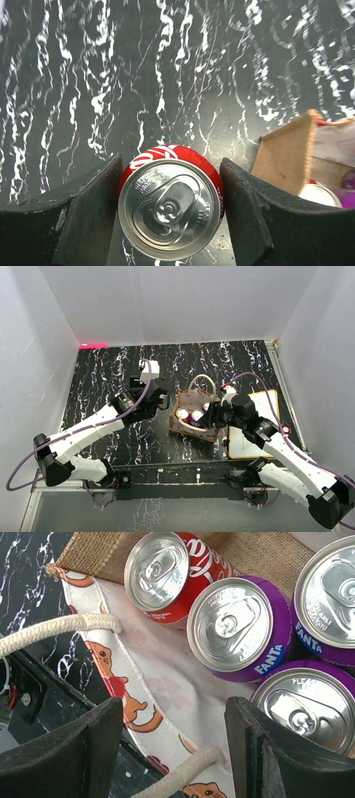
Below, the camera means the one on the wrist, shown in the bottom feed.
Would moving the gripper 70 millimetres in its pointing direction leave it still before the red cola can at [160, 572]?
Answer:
yes
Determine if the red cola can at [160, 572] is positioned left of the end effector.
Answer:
yes
